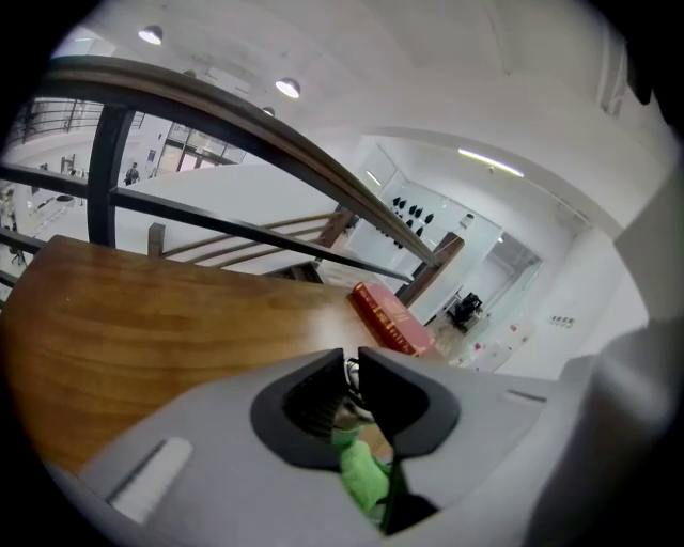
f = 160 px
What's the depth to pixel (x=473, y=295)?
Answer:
141.7 inches.
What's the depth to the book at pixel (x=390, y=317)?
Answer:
16.6 inches.
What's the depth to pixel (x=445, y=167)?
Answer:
107.5 inches.
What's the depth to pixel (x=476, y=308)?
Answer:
140.1 inches.
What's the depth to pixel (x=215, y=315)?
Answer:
7.5 inches.
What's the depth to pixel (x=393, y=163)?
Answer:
123.0 inches.
